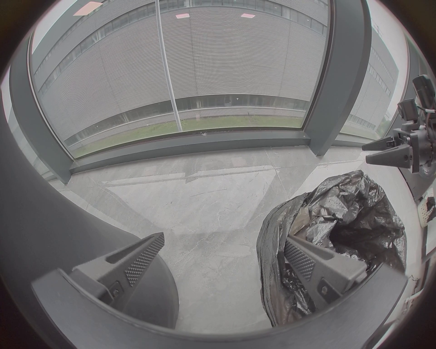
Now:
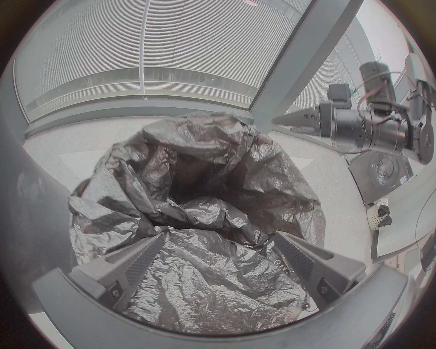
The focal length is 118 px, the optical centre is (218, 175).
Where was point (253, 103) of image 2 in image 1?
[306, 122]
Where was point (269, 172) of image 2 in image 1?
[376, 212]
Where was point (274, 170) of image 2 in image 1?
[380, 210]
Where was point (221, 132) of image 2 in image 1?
[360, 193]
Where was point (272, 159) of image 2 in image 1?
[379, 202]
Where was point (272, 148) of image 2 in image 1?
[379, 192]
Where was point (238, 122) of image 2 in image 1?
[361, 176]
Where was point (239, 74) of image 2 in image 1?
[290, 96]
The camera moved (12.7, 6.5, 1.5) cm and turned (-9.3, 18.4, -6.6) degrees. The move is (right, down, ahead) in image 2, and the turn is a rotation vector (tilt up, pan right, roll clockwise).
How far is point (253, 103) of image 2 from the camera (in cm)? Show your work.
Same point in image 1: (306, 122)
Lens distortion: too large to triangulate
Depth ≈ 54.8 cm
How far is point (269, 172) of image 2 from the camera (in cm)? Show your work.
Same point in image 1: (376, 212)
Lens distortion: too large to triangulate
Depth ≈ 14.3 cm
